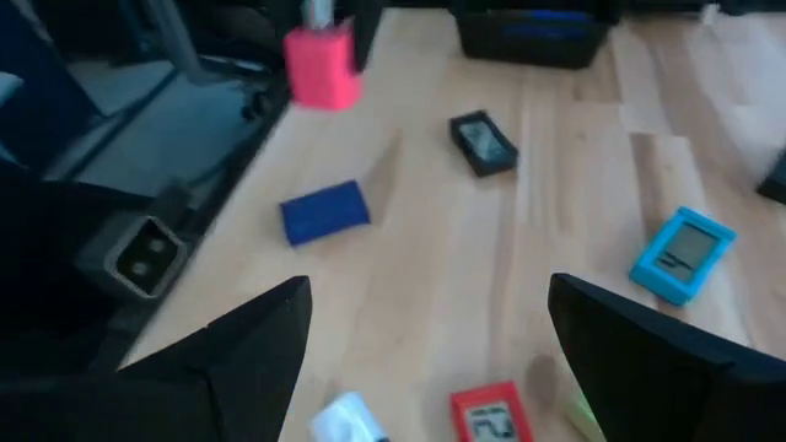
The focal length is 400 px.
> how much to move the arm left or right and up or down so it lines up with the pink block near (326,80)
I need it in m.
Slide 0.051 meters left and 0.051 meters up.
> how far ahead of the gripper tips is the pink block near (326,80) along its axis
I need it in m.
That'd be 0.130 meters.
